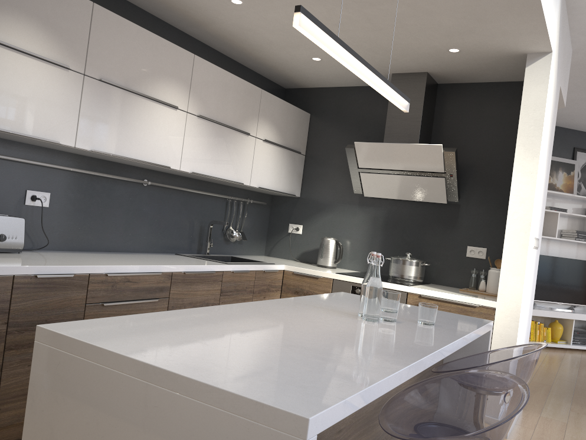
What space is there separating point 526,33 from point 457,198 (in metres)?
1.35

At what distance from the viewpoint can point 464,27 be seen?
3.18 meters

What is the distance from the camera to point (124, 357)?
3.81 ft

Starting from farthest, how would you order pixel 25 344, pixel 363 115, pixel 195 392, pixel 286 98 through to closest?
pixel 286 98, pixel 363 115, pixel 25 344, pixel 195 392

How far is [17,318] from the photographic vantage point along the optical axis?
2346mm

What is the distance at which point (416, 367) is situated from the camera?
1.46 metres

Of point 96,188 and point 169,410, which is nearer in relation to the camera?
point 169,410

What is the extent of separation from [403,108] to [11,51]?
6.10ft

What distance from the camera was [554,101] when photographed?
3.78 metres

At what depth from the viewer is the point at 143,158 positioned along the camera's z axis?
3.25 m

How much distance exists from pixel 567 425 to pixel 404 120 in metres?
2.55

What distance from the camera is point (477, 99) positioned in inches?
165

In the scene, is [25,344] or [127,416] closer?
[127,416]

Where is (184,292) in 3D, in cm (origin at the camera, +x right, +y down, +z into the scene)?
(-68, 45, 328)

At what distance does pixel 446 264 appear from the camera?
422 cm

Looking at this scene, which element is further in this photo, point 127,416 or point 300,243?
point 300,243

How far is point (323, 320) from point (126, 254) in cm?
197

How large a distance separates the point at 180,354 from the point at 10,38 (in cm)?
202

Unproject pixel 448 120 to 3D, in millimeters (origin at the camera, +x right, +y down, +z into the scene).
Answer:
(1272, -818, 4301)

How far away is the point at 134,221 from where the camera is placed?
3.65 meters

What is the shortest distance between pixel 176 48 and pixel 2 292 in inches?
74.3

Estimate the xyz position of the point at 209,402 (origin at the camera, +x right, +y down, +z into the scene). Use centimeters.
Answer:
(-16, 36, 103)

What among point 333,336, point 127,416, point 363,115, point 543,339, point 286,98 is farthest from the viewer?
point 543,339
